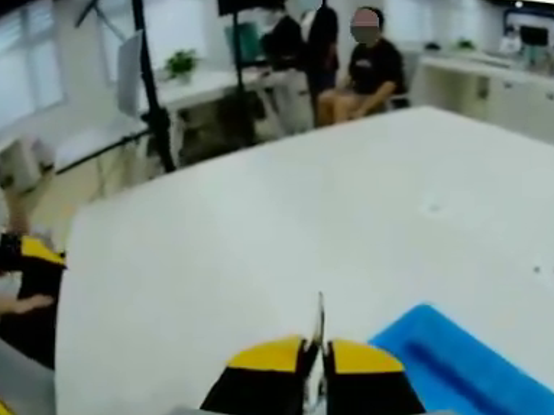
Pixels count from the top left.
<question>Could you work out the distance between the container located at column 469, row 391 and the point at column 339, row 304?</question>
<answer>6.8 in.</answer>
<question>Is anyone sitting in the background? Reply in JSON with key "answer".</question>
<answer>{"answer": "yes"}</answer>
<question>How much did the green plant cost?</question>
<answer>Can't tell from the photo</answer>
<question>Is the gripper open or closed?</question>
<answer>Closed, or nearly so</answer>
<question>If I'm looking through this camera, how far away is the container located at column 469, row 391?</question>
<answer>7.8 in.</answer>
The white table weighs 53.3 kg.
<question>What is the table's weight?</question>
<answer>53.3 kg</answer>
<question>I want to know how far the point at column 466, row 300 is from the camera.</question>
<answer>11.5 in.</answer>
<question>The point at column 520, row 2 further away than the point at column 401, row 321? Answer yes or no.</question>
<answer>Yes.</answer>
